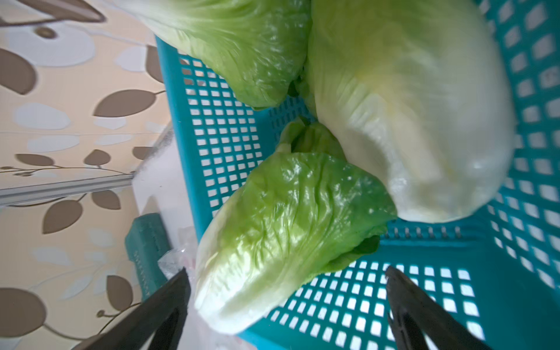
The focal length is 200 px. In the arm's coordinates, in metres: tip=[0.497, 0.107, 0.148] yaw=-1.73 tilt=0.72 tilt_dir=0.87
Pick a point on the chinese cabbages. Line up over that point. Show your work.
Chinese cabbages: at (288, 224)
Where the gripper would land: (308, 262)
Offset right in the picture ≈ -0.009 m
Offset up in the picture ≈ 0.021 m
Picture right, in the arm's axes = (cos(yaw), sin(yaw)) = (cos(-1.73), sin(-1.73)) = (-0.159, -0.987)
Picture up, in the arm's axes = (-sin(yaw), cos(yaw)) = (0.987, -0.159)
Move = offset right · picture right + offset up · picture up = -0.009 · (-0.159, -0.987) + 0.021 · (0.987, -0.159) = (0.022, 0.006) m
New position = tip + move = (0.497, 0.107) + (0.022, 0.006) = (0.519, 0.113) m
Length of the move = √(0.022² + 0.006²) = 0.023 m
Lined up before the move (within 0.02 m)? 0.023 ≥ 0.02, so no
